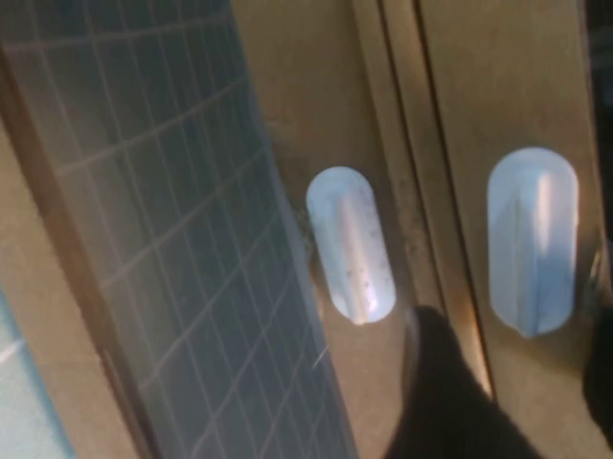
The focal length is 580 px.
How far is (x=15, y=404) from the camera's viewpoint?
0.642 feet

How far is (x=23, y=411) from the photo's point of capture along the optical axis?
198mm
